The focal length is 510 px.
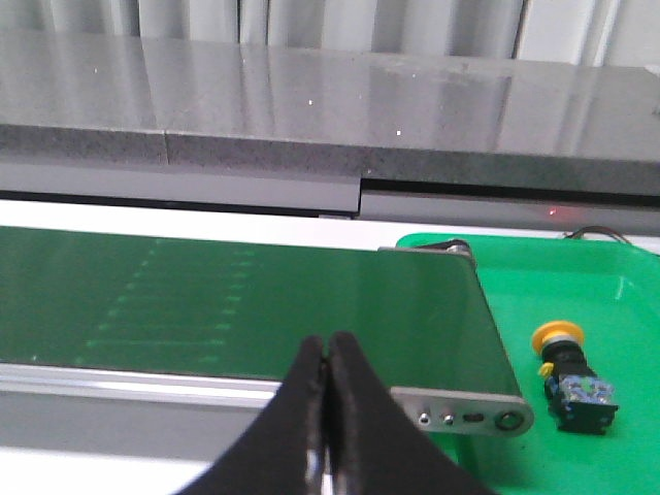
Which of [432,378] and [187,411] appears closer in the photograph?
[432,378]

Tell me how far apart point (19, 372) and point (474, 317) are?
0.920ft

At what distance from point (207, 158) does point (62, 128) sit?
161 mm

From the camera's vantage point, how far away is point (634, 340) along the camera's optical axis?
17.28 inches

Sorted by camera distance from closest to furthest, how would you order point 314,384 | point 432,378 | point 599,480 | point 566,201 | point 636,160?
point 314,384 → point 432,378 → point 599,480 → point 636,160 → point 566,201

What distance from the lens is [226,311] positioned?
0.338 m

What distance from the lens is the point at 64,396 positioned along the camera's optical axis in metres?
0.296

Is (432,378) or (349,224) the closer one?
(432,378)

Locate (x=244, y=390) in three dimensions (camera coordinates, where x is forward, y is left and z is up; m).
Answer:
(0.288, 0.046, -0.087)

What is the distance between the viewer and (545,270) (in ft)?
1.712

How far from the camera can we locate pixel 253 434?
0.074 meters

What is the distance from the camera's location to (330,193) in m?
0.601

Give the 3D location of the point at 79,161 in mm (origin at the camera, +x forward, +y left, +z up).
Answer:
(586, 283, 85)

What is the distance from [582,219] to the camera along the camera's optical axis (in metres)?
0.607

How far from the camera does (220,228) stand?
0.583m

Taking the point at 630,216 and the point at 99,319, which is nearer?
the point at 99,319

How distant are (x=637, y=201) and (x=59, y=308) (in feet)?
1.990

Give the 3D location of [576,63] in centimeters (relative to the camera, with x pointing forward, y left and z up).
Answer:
(109.4, -53.5, 36.8)

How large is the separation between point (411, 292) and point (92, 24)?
3.394 ft

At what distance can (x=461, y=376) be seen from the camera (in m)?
0.294

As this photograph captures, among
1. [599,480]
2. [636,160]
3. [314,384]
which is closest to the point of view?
[314,384]

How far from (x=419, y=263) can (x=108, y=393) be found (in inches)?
9.26

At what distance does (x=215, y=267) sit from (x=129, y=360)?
0.103 m
